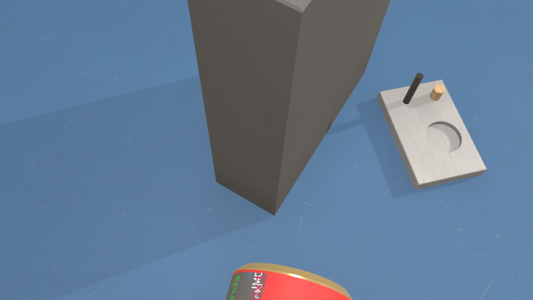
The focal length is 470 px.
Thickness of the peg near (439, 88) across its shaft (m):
0.007 metres
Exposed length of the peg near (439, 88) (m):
0.010 metres
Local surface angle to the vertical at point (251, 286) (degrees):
52 deg
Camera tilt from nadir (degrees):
27 deg
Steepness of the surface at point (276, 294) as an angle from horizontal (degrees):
15 deg
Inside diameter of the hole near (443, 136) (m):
0.025 metres
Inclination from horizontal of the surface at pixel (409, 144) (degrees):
0 deg
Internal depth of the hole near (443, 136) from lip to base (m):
0.004 metres
